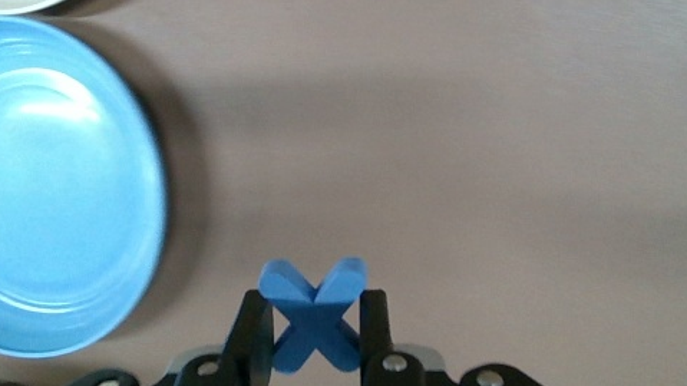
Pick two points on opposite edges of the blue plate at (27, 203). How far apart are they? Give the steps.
Physical size ≈ 20.0 cm
Opposite edges: (27, 20), (27, 356)
Size in the image = 356 − 20 = 336 px
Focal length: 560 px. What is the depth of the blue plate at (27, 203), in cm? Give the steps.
Depth = focal length × physical size ÷ size in the image = 560 × 20.0 ÷ 336 = 33.3 cm
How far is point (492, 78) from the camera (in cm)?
28.1
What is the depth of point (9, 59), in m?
0.329
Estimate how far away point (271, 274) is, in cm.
14.5
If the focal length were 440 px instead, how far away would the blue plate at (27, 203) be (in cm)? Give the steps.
Depth = focal length × physical size ÷ size in the image = 440 × 20.0 ÷ 336 = 26.2 cm
